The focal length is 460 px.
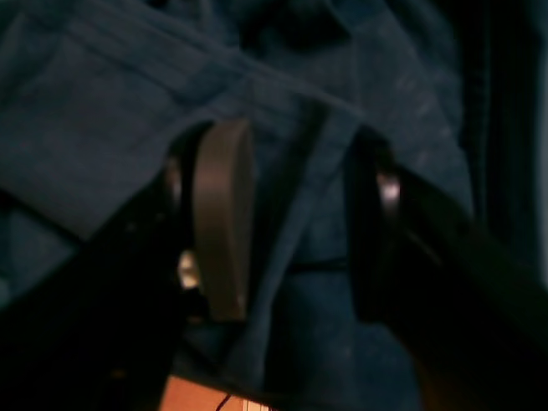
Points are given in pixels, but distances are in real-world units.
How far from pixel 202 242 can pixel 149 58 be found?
91 millimetres

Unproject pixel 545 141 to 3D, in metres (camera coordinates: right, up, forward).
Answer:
(0.086, 0.020, 0.141)

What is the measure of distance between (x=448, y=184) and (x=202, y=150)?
0.094 metres

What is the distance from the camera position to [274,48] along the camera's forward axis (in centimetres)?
16.2

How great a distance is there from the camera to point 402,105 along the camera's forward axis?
150 mm

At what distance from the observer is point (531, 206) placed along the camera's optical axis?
0.131 m

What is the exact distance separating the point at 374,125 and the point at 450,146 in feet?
0.085

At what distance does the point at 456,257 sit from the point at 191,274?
0.049m

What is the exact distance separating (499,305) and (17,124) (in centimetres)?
19.3

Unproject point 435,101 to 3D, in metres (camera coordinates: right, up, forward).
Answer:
(0.054, 0.035, 0.149)

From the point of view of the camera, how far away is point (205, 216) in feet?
0.273

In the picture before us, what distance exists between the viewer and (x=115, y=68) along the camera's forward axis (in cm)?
16.1

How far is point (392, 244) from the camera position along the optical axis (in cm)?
8.1

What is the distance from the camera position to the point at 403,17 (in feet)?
0.499

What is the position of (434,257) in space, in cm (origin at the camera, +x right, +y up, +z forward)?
(2.6, -0.8, 7.2)

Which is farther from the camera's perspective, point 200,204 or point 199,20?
point 199,20

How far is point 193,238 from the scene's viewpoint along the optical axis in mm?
87

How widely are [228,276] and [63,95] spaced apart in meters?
0.128

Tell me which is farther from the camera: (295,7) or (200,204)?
(295,7)

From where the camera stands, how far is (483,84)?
5.51 inches
